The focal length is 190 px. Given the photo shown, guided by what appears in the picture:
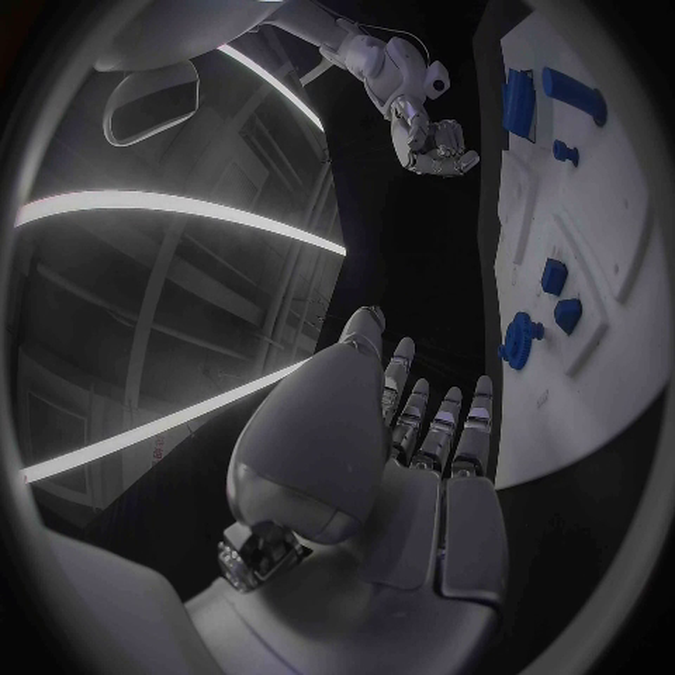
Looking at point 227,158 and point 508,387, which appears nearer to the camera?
point 508,387

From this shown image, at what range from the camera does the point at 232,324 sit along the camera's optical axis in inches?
85.17

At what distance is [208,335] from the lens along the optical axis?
76.96 inches

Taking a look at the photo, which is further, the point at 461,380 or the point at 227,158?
the point at 227,158

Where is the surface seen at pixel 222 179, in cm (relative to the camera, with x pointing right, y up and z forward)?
(-142.9, 155.6, 175.9)

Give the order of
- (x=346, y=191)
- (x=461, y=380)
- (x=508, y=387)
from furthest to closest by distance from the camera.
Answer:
1. (x=346, y=191)
2. (x=461, y=380)
3. (x=508, y=387)

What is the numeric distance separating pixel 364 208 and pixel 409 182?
0.449 m

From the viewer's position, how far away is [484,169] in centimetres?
39.3

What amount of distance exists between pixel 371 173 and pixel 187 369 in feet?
8.265

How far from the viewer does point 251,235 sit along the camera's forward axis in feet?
6.850

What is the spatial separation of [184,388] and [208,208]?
5.712ft

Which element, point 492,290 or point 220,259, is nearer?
point 492,290

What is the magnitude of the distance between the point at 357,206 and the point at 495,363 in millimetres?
1480

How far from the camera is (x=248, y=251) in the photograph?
2.110 meters

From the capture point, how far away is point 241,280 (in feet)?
6.962

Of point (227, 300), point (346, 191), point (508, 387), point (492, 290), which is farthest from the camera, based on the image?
point (227, 300)

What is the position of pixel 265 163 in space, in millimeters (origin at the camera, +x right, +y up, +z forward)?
(-1032, 1923, 2088)

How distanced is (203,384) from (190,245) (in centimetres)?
135.7

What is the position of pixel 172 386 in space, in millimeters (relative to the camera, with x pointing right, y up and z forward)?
(-2013, -455, 1736)

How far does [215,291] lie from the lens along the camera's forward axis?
1.869 metres

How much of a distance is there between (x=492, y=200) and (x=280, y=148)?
9.677 ft

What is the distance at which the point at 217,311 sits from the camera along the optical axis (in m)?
1.985

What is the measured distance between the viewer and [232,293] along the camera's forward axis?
6.634ft
